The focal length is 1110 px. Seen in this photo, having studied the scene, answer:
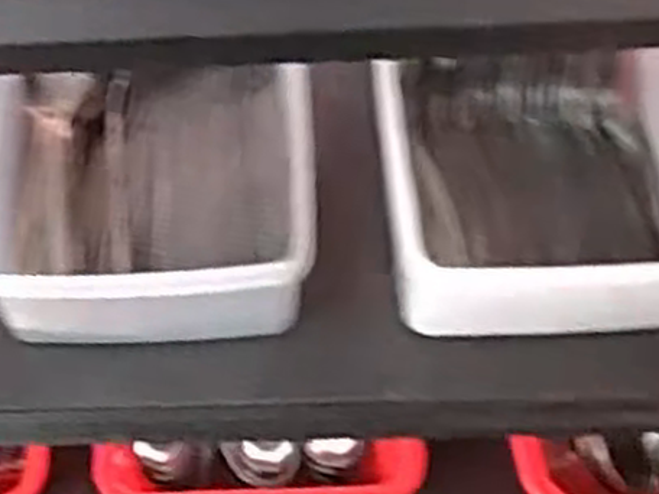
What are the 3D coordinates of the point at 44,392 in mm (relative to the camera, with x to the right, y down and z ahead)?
(-161, 82, 616)

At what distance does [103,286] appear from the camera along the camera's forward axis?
1.775 feet

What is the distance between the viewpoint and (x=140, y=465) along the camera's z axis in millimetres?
821

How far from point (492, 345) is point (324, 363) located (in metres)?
0.091

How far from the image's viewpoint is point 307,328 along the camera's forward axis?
2.039ft

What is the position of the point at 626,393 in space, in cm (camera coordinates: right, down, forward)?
(16.0, 8.0, 63.0)

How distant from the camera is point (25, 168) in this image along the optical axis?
0.628 meters

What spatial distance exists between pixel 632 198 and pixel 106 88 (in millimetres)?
307

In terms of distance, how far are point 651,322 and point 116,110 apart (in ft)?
1.048

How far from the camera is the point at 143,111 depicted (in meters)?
0.655

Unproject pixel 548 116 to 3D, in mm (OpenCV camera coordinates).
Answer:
(125, -76, 661)

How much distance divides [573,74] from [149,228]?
0.850 ft

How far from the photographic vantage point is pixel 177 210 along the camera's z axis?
0.632m

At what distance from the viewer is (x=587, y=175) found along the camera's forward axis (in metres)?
0.644

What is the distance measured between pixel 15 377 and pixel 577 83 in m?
0.363

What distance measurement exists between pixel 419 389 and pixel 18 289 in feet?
0.749

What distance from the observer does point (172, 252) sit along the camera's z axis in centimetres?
61.8

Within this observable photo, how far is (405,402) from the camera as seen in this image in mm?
626
